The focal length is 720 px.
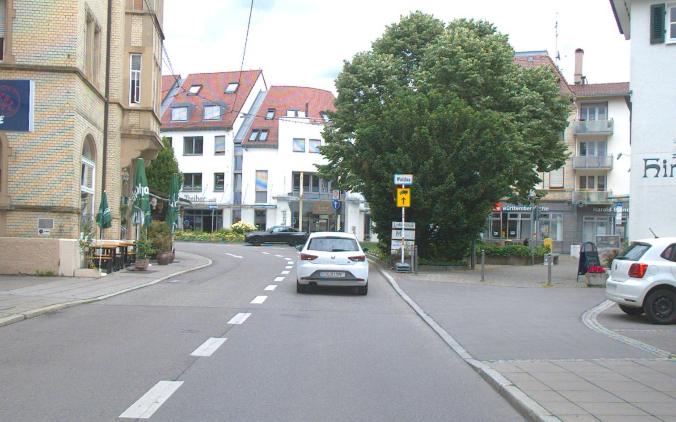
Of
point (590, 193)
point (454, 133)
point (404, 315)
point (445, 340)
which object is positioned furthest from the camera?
point (590, 193)

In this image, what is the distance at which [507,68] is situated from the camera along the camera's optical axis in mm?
38501

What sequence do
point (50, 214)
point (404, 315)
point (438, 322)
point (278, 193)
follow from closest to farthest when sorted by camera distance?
1. point (438, 322)
2. point (404, 315)
3. point (50, 214)
4. point (278, 193)

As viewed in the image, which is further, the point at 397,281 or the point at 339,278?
the point at 397,281

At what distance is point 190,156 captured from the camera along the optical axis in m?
66.9

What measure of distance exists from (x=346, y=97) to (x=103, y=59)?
19296mm

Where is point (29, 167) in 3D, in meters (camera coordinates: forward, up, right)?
(20.01, 1.16, -8.66)

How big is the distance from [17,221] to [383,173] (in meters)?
11.8

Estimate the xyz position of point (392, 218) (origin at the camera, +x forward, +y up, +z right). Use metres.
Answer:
(26.34, -0.27, 1.97)

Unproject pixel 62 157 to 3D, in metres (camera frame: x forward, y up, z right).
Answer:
(20.12, 1.44, -7.76)

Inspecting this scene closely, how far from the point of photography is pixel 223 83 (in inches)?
2819

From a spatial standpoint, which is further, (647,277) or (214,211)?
(214,211)

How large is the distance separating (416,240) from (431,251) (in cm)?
246

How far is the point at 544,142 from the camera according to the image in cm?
4250

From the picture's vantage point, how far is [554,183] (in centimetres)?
5675

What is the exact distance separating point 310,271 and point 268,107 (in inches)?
2113

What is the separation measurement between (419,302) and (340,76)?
2996 cm

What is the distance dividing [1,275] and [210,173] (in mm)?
46521

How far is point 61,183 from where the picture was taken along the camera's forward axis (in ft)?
66.0

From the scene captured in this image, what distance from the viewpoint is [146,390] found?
21.9ft

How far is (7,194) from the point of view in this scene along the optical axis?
65.1 feet

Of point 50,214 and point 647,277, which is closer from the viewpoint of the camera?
point 647,277

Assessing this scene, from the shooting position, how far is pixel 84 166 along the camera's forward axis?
21.4m
